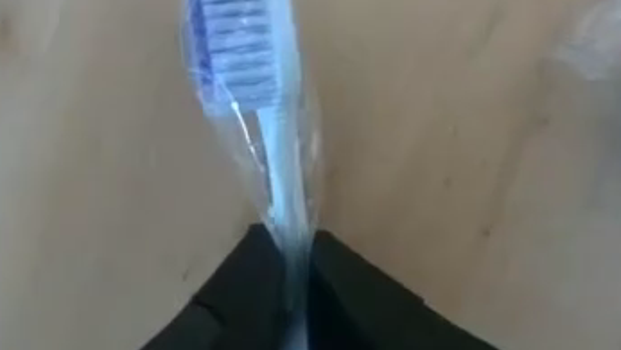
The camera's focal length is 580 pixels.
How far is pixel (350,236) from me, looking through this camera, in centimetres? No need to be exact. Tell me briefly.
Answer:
The estimated depth of pixel (350,236) from the camera is 9 centimetres.
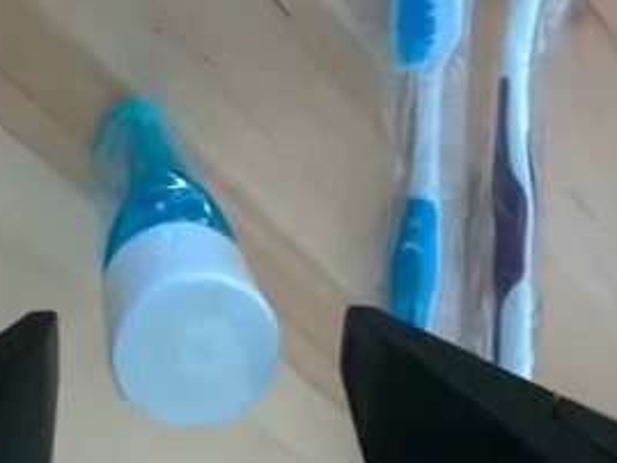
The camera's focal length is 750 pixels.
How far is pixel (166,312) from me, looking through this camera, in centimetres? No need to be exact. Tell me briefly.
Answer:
The estimated depth of pixel (166,312) from the camera is 10 centimetres.
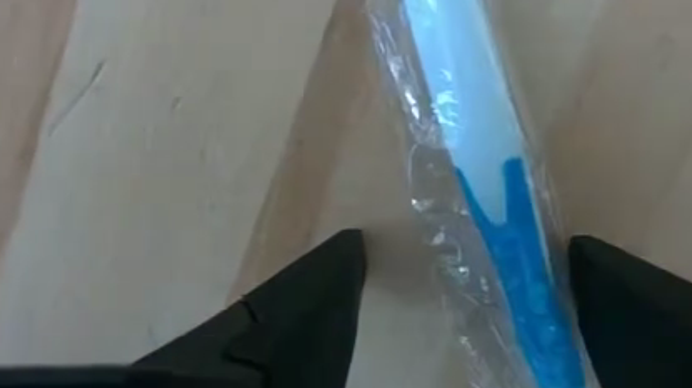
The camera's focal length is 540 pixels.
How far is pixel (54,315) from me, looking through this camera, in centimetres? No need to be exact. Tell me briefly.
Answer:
The estimated depth of pixel (54,315) from the camera is 11 centimetres.
